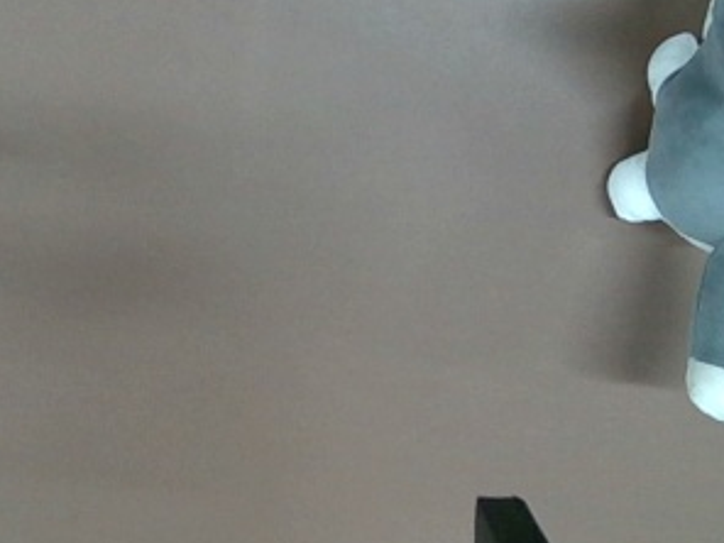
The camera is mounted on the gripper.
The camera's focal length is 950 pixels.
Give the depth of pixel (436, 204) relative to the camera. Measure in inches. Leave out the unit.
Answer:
22.8
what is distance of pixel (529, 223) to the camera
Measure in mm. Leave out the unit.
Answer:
585
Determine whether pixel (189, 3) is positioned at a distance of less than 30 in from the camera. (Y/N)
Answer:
Y
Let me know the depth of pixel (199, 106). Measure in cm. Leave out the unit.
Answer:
55.2
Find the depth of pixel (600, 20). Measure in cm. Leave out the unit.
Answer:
55.6
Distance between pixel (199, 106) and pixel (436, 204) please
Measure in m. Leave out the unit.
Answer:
0.154
